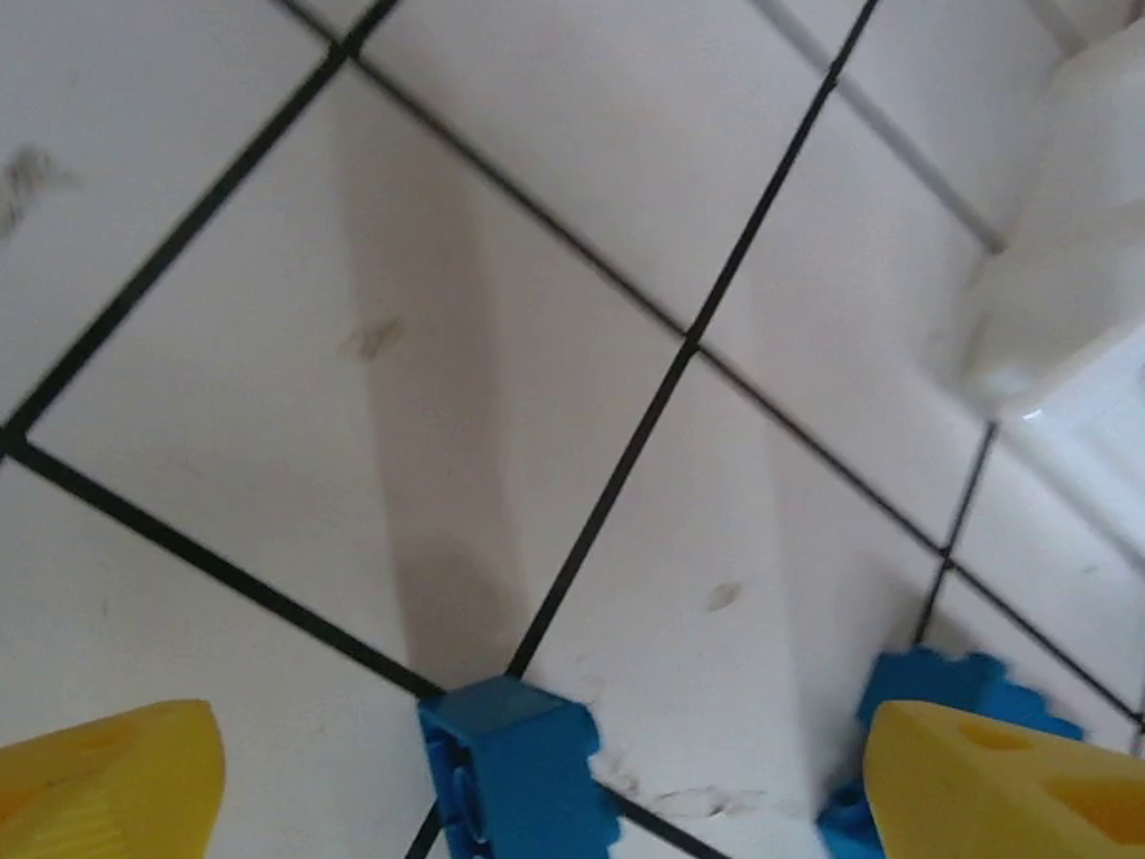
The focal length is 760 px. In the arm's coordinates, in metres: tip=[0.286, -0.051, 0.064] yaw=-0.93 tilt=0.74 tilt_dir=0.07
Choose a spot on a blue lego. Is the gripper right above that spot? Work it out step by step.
Blue lego: at (518, 793)
Where the gripper would land: (408, 678)
Gap right in the picture ≈ 0.009 m
Gap up in the picture ≈ -0.016 m
Picture right, in the arm's axes = (cos(yaw), sin(yaw)) = (cos(-0.93), sin(-0.93)) = (0.598, -0.802)
Picture up, in the arm's axes = (-sin(yaw), cos(yaw)) = (0.802, 0.598)
Move = gap right × picture right + gap up × picture up = 0.009 × (0.598, -0.802) + (-0.016) × (0.802, 0.598) = (-0.007, -0.017) m
Goal = tip + move = (0.286, -0.051) + (-0.007, -0.017) = (0.279, -0.068) m
Length of the move = √((-0.007)² + (-0.017)²) = 0.018 m
Lined up (within 0.02 m)? 0.018 < 0.02, so yes
